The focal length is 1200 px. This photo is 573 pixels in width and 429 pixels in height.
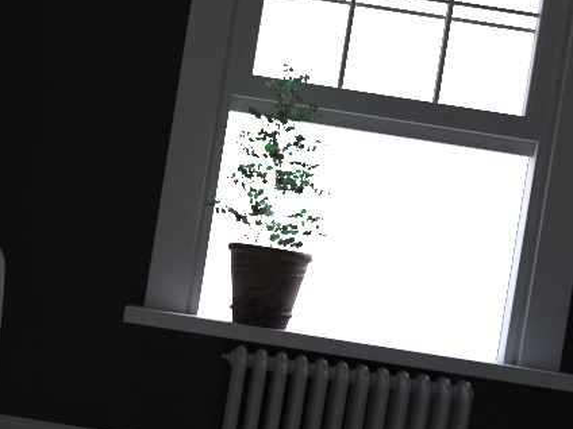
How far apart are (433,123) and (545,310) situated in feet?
3.14

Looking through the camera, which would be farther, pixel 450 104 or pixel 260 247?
pixel 450 104

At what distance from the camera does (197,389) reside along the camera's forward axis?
536 centimetres

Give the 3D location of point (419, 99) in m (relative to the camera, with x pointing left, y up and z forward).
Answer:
(-0.58, 0.51, 5.42)

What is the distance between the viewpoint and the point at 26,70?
17.5ft

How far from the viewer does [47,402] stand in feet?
17.4

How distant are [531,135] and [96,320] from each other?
2.09 meters

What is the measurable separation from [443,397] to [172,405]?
1203 mm

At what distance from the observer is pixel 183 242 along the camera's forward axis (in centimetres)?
524

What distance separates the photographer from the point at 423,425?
506 centimetres

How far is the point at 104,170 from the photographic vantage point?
5.36 m

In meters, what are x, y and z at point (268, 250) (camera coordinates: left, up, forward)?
(0.08, -0.15, 5.06)

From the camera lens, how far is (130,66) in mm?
5391

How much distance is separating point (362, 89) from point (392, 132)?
234 millimetres

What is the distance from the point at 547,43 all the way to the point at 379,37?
29.0 inches

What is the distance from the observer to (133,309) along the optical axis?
5055 millimetres

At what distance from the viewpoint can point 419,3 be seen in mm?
5434

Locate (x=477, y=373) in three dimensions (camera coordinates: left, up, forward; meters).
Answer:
(-0.81, -0.68, 5.18)

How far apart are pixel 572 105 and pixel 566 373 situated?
1.17 meters
